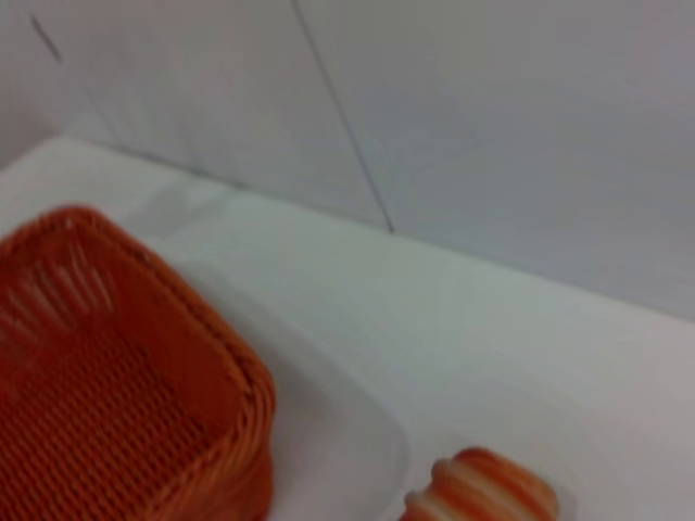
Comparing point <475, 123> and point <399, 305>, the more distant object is point <399, 305>.
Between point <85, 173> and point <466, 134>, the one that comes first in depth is point <466, 134>.
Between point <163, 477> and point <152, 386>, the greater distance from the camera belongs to point <152, 386>.
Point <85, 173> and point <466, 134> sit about 520 mm from each other.
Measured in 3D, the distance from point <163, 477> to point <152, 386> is 70 mm.
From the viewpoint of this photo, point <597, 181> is 301 mm away.
